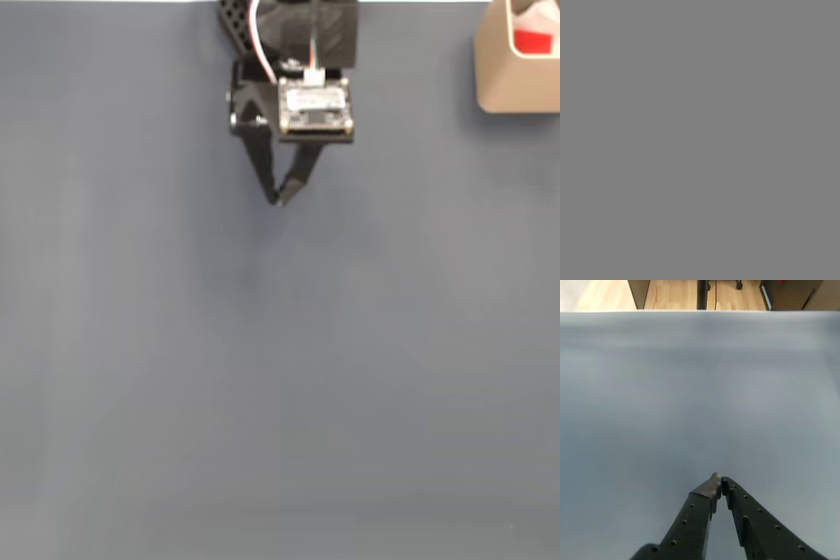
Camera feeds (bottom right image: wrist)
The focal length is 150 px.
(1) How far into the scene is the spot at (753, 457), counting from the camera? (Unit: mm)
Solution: It's about 217 mm away.
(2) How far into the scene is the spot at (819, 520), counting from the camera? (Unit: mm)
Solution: It's about 193 mm away.
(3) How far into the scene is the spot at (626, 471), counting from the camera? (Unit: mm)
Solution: It's about 203 mm away.
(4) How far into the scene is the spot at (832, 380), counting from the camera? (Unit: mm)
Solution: It's about 270 mm away.
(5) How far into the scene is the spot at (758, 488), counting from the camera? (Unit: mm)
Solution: It's about 203 mm away.
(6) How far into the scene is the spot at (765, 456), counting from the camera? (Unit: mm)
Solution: It's about 219 mm away.
